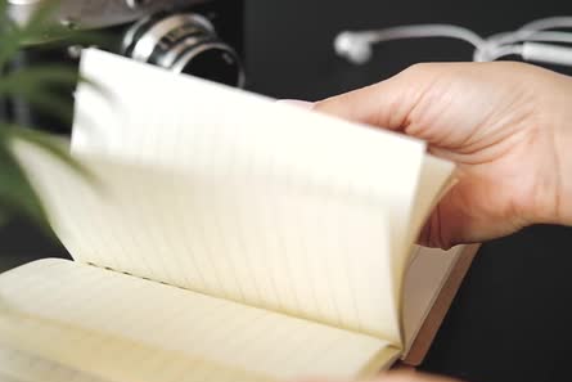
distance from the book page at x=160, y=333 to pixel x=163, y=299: 2.4 cm
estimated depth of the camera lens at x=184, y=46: 60.3 cm
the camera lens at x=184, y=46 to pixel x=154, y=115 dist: 20.9 cm
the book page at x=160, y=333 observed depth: 38.9 cm
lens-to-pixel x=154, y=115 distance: 39.8 cm
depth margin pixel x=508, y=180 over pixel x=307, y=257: 12.8 cm
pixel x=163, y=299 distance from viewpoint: 41.1 cm
